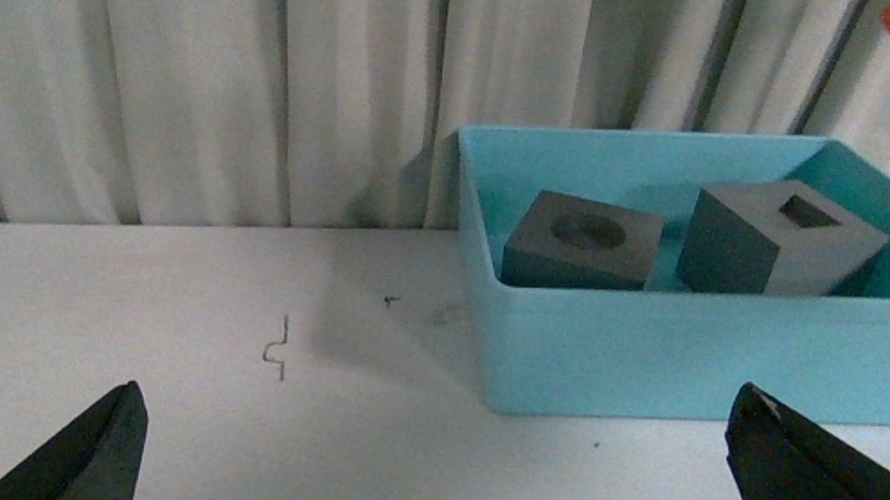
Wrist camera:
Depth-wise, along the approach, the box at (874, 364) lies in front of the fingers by 10.0 in.
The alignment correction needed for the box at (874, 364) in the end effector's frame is 11.9 in to the right and 8.2 in down.
